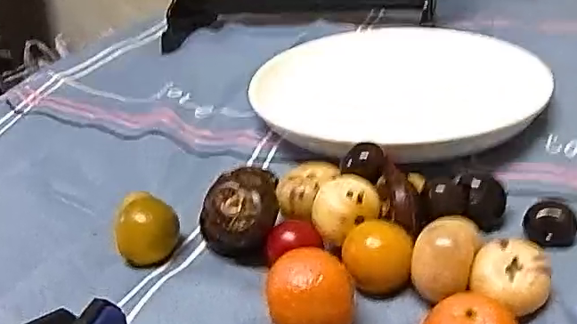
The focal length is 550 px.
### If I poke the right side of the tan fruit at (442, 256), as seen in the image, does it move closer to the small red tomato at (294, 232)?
yes

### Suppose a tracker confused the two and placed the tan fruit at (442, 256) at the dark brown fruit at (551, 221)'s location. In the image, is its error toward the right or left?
right

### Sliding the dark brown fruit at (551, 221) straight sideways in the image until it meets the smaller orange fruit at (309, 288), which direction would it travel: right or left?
left

